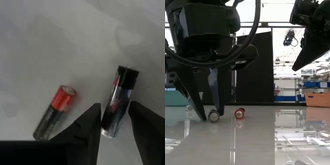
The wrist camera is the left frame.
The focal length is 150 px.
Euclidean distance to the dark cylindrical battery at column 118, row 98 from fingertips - 2.0 cm.
